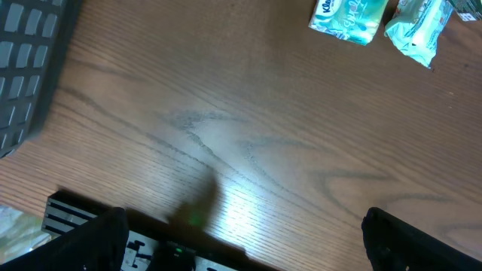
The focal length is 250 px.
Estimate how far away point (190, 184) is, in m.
0.349
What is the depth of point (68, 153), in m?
0.346
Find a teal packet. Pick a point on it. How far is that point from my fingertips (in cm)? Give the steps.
Where the fingertips would meet: pixel (239, 222), depth ~ 9.5 cm
Teal packet: pixel (414, 28), depth ~ 25.6 cm
Ahead = object depth - fingertip depth = 25.6 - 9.5 = 16.1 cm
Right of the fingertips ~ 18.4 cm
Down from the fingertips ~ -14.7 cm
Straight-line distance = sqrt(ahead**2 + right**2 + down**2) = sqrt(16.1**2 + 18.4**2 + (-14.7)**2) = 28.5 cm
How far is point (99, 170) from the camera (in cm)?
35.0
